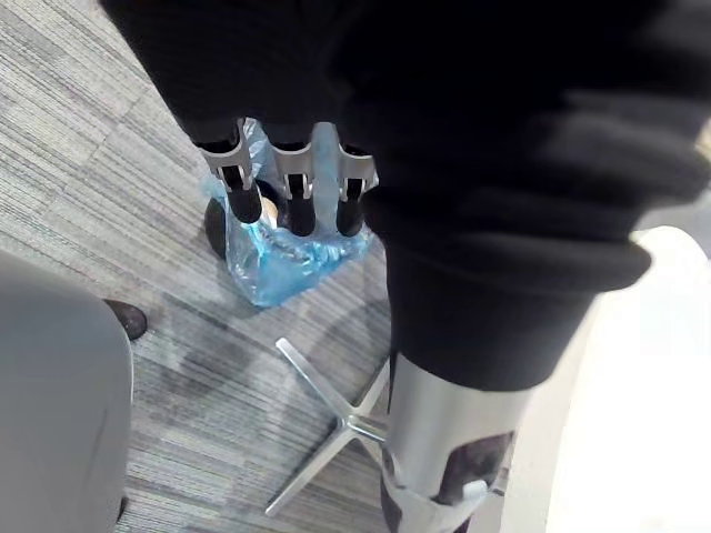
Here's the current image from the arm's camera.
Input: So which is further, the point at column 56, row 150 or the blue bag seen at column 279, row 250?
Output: The point at column 56, row 150
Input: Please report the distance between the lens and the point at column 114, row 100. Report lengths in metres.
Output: 0.544 metres
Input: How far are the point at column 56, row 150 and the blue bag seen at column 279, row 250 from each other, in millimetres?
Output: 395 millimetres
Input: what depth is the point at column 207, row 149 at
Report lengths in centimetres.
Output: 12.5 centimetres
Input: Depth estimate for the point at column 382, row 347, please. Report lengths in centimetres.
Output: 83.2 centimetres
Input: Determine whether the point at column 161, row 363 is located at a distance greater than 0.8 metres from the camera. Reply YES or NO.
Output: NO
